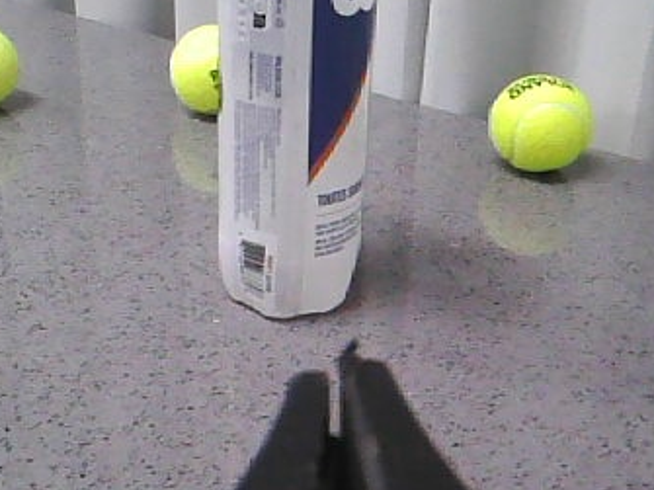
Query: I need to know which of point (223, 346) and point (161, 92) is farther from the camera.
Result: Point (161, 92).
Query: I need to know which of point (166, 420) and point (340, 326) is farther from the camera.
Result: Point (340, 326).
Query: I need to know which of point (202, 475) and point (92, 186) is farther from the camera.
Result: Point (92, 186).
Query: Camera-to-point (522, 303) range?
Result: 51.5 centimeters.
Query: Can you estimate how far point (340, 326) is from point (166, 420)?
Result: 10.7 centimeters.
